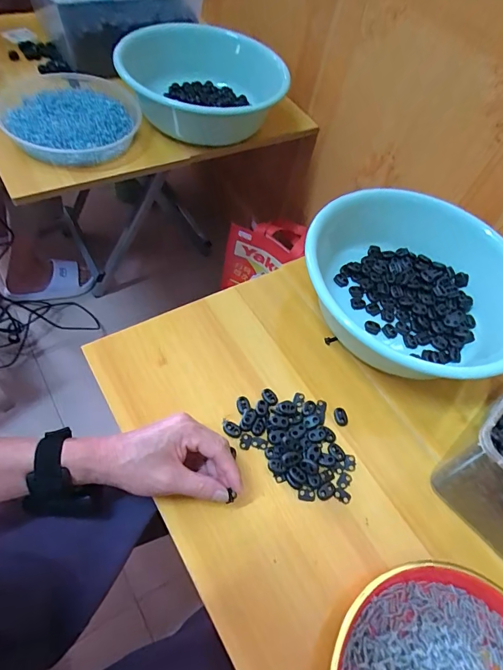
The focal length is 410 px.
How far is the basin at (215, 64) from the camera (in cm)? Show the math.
Edges: (117, 74), (290, 74)
Actual span ~ 32.2 cm
Span in pixels = 290 - 117 = 173 px
Distance = focal length * actual span / span in pixels = 410 * 32.2 / 173 = 76.3 cm
